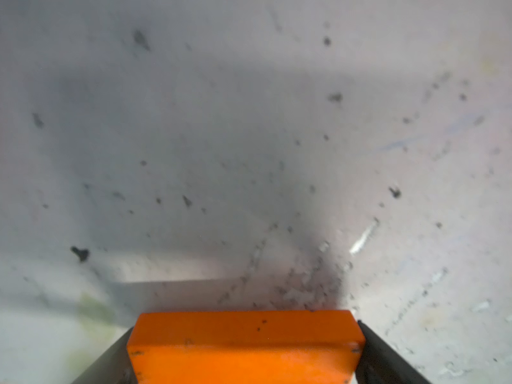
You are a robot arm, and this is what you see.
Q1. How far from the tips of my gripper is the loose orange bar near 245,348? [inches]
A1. 0.8 in

